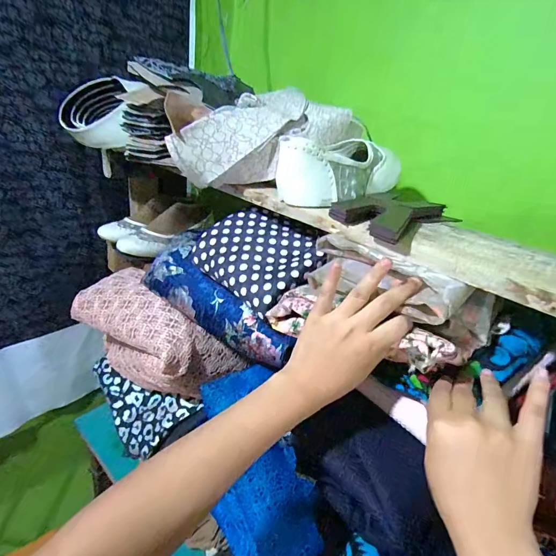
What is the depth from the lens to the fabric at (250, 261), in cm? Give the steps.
Opposite edges: (218, 221), (303, 284)
True span across the line of sight ~ 14.8 cm
Span in the image = sqrt((303 - 218)**2 + (284 - 221)**2) = 106 px
Focal length ~ 360 px
Distance = focal length * true span / span in the image = 360 * 14.8 / 106 = 50.3 cm
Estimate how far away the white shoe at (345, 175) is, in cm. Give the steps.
Opposite edges: (275, 170), (399, 175)
True span across the line of sight ~ 17.7 cm
Span in the image = sqrt((399 - 275)**2 + (175 - 170)**2) = 124 px
Distance = focal length * true span / span in the image = 360 * 17.7 / 124 = 51.4 cm
